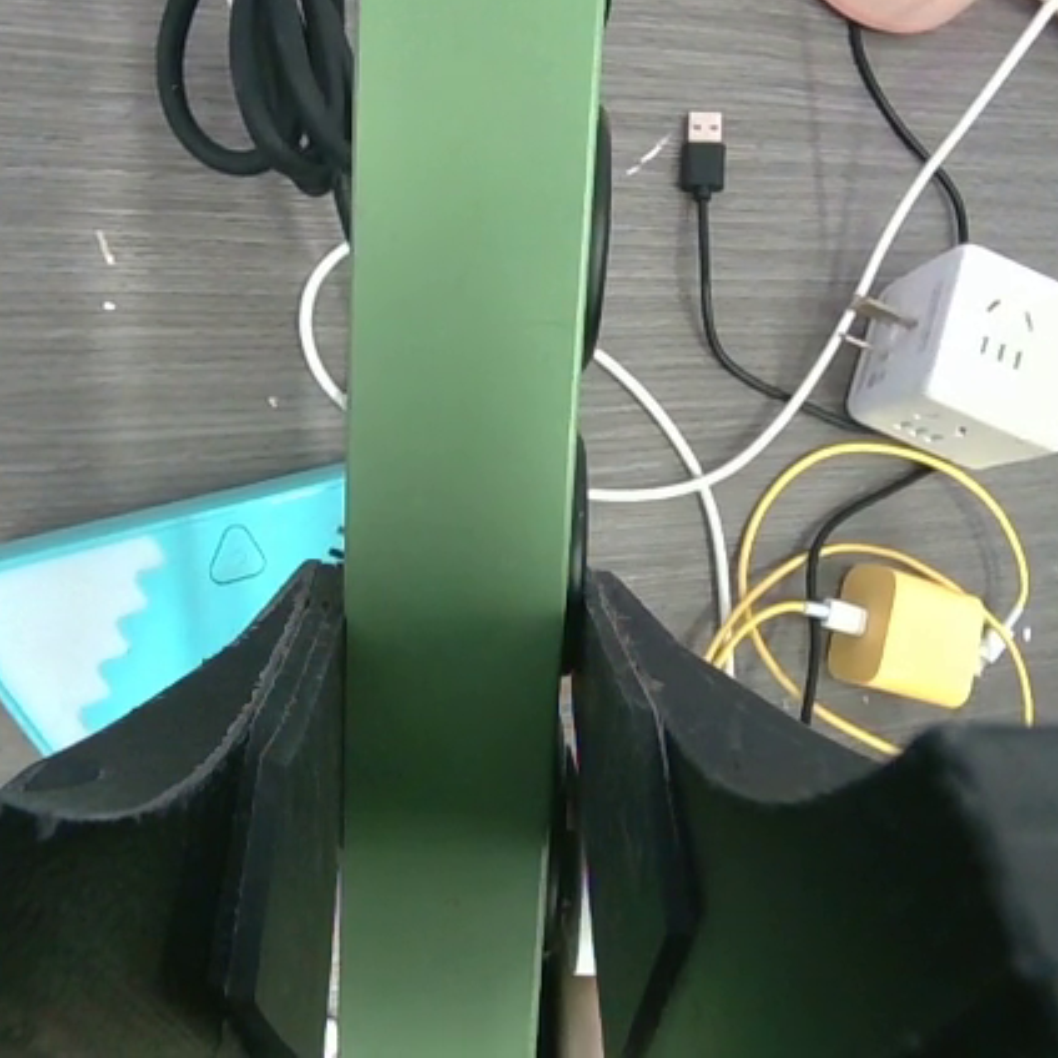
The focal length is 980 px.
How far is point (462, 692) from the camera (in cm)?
12.3
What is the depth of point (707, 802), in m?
0.063
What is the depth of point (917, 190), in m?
0.350
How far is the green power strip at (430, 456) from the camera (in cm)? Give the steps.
True span ≈ 2.7 cm
Edges: (347, 454), (571, 462)
Span in pixels = sqrt((571 - 347)^2 + (462 - 454)^2) = 224 px
Distance from the camera = focal length * true span / span in pixels = 980 * 2.7 / 224 = 11.8 cm
